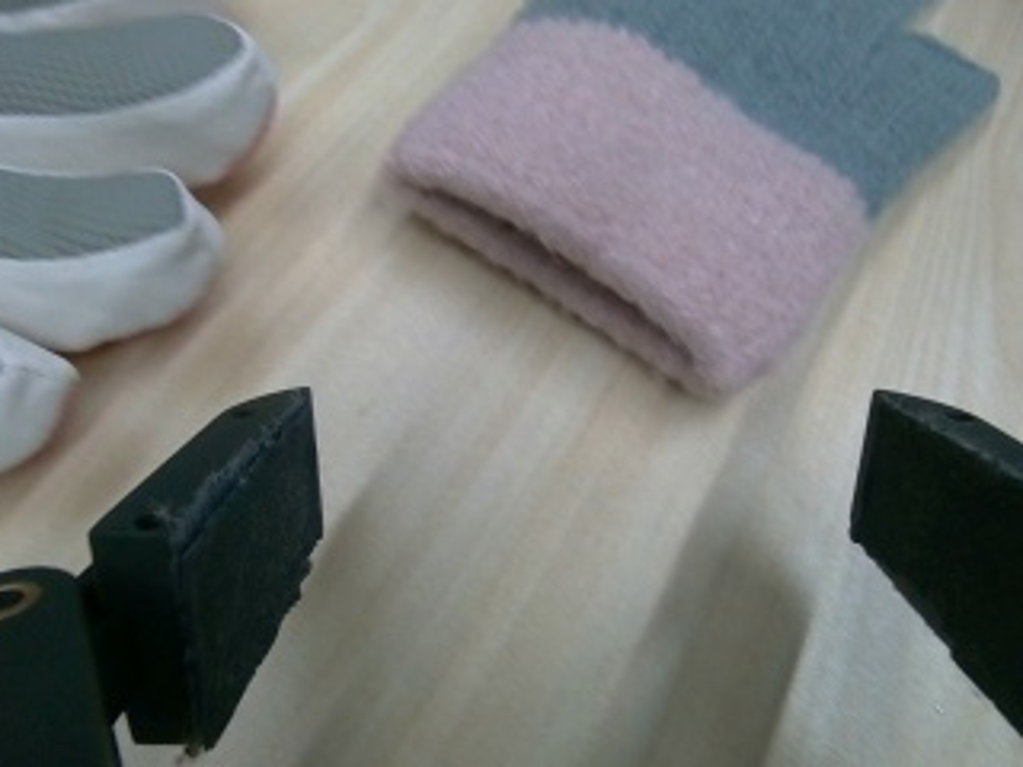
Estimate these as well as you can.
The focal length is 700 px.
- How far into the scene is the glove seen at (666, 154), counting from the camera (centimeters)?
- That's 12.9 cm.
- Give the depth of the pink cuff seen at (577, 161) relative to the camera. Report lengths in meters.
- 0.123 m or so.
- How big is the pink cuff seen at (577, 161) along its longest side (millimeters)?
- Probably 77 mm.
